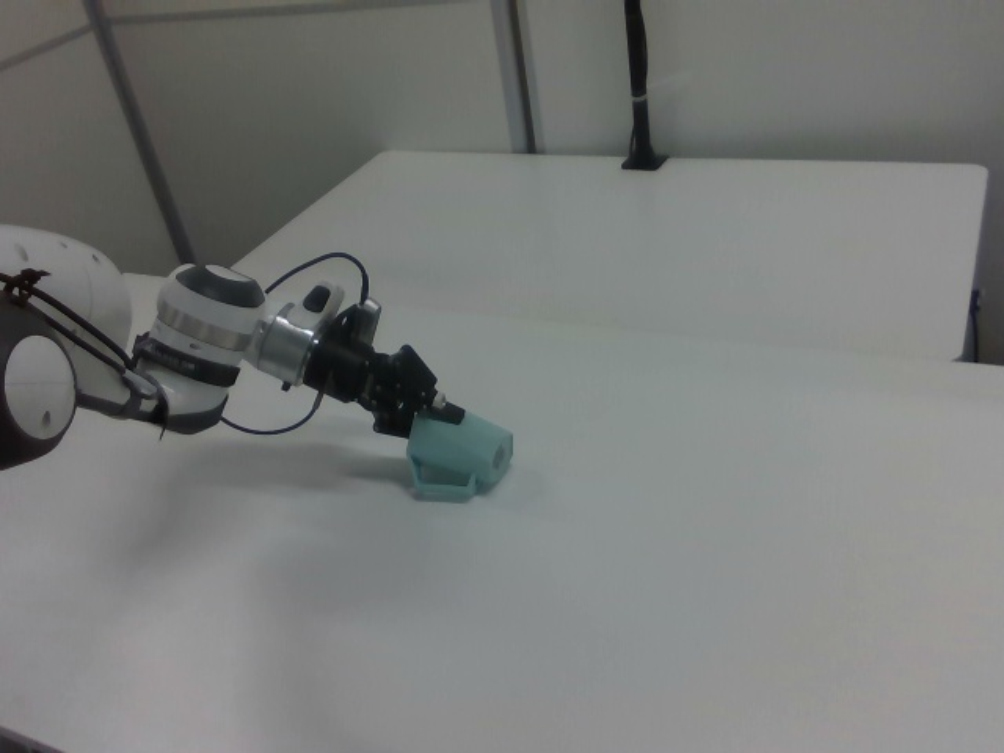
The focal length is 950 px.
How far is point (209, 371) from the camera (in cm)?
99.1
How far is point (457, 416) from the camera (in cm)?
109.2
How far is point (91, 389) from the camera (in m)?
0.83
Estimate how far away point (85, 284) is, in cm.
75.0
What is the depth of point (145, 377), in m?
0.98
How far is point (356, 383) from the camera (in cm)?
109.7
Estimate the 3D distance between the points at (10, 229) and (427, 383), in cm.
47.6
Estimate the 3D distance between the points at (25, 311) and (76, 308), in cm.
8.7
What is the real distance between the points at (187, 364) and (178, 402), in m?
0.04
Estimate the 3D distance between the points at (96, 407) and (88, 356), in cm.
8.8
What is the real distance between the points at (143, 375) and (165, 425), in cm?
5.8
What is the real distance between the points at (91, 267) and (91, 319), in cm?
4.2
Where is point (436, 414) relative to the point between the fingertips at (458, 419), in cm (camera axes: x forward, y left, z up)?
0.0, 2.5, 0.5
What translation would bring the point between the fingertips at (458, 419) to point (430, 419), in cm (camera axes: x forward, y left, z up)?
-0.2, 3.3, 0.0
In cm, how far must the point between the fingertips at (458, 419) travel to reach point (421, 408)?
4.6
